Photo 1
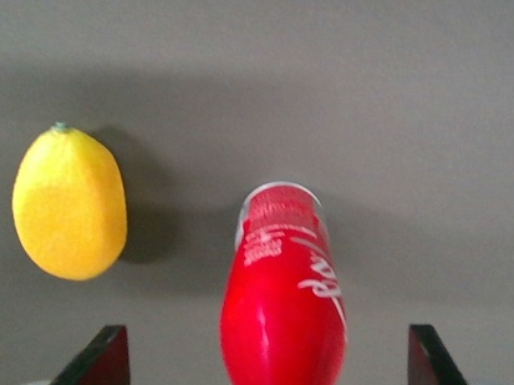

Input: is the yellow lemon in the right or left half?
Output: Left.
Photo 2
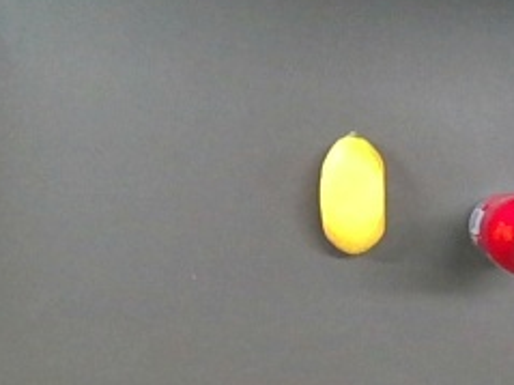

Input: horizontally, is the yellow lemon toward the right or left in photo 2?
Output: Right.
